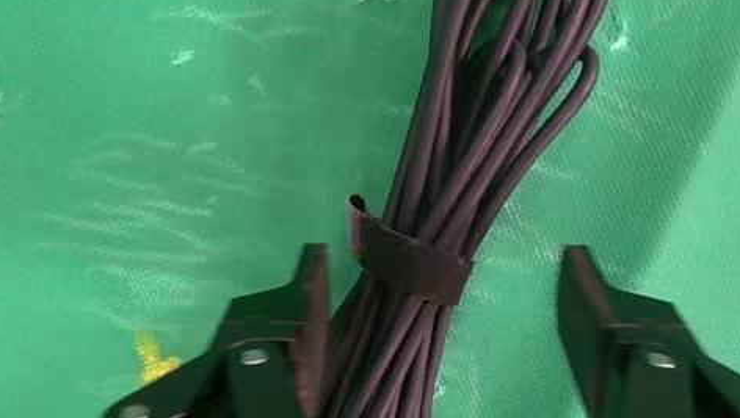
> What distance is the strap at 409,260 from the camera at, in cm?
Roughly 15.0 cm.
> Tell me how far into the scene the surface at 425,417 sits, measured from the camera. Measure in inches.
Roughly 6.6 in.
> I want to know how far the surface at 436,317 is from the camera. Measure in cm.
Roughly 16.1 cm.
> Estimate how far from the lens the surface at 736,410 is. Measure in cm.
Roughly 10.4 cm.
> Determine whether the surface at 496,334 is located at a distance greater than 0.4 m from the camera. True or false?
False.
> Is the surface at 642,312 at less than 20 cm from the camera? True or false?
True.
